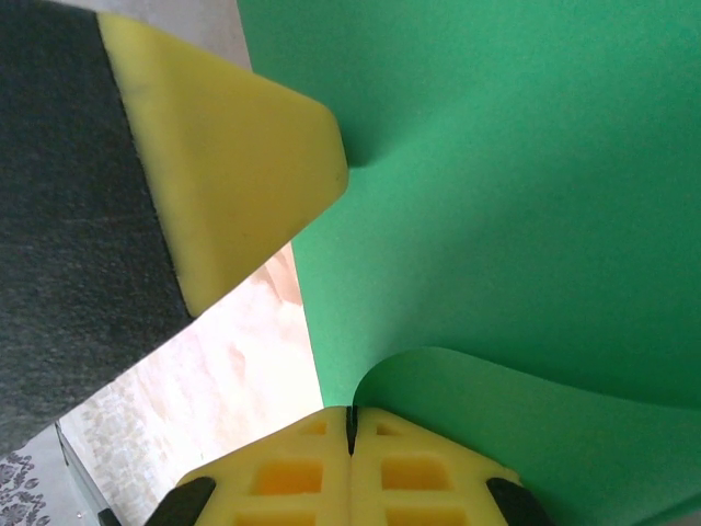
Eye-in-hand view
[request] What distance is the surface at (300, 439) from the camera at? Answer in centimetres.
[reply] 7.6 centimetres
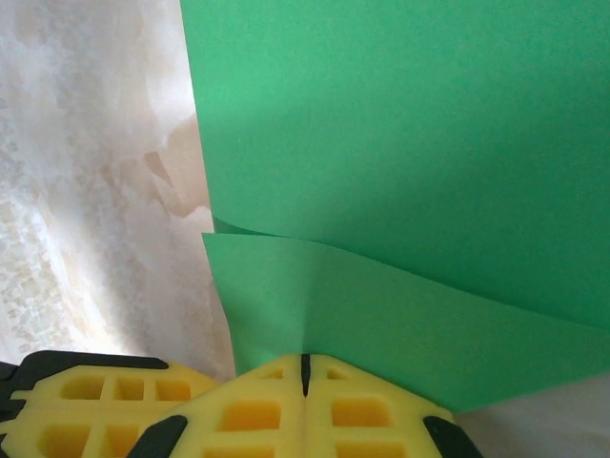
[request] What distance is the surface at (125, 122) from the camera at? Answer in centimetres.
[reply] 12.2 centimetres
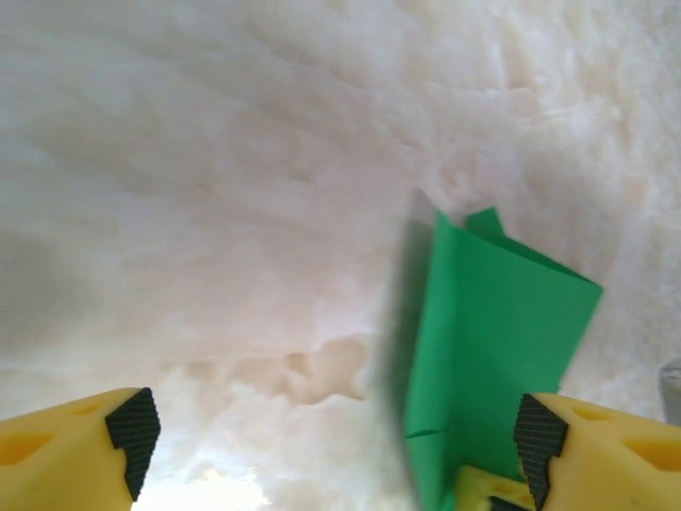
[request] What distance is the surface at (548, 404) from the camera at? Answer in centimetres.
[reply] 8.5 centimetres
